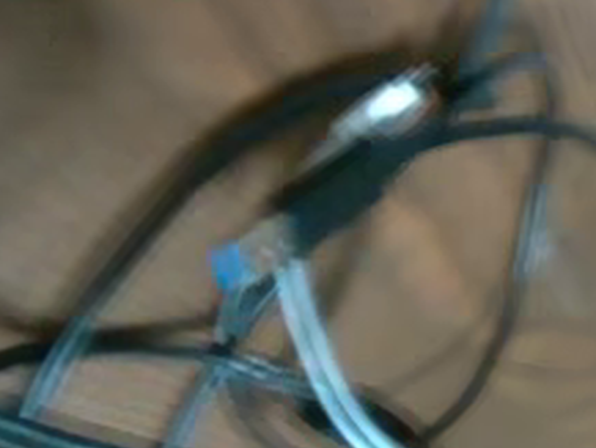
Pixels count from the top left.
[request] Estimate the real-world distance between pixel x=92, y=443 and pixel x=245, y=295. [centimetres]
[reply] approx. 4.7 centimetres
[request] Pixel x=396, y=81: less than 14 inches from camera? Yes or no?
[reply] yes
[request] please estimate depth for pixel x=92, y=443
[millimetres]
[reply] approx. 198 millimetres
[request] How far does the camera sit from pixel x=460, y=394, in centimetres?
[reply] approx. 32.2 centimetres
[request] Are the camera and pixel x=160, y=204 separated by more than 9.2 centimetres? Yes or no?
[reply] yes
